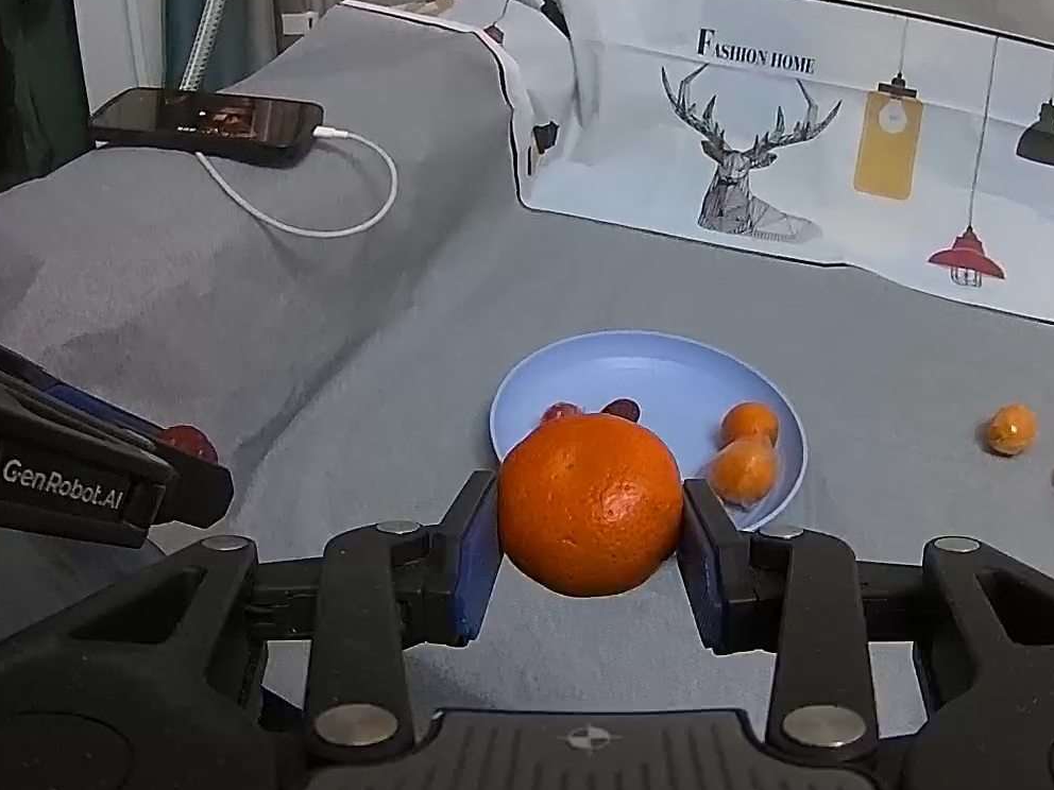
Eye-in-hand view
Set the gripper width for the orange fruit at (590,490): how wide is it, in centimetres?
3.0 centimetres
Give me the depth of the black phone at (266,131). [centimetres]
48.6 centimetres
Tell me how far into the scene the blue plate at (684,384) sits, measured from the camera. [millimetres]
556 millimetres
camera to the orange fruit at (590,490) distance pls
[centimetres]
12.5 centimetres
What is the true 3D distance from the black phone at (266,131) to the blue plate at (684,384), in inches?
13.2 inches
